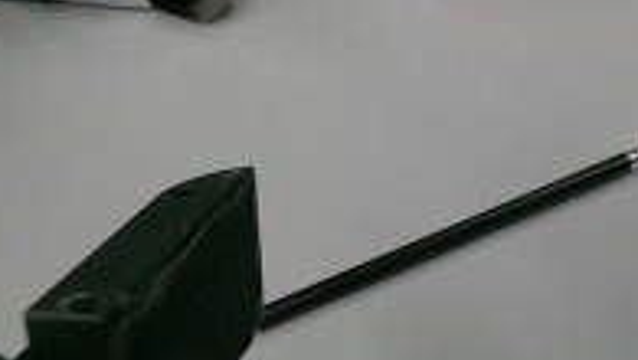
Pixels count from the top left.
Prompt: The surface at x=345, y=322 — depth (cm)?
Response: 18.6 cm.

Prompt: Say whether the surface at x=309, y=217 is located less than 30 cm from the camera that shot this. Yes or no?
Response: Yes.

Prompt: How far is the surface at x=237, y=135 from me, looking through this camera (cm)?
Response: 24.1 cm.

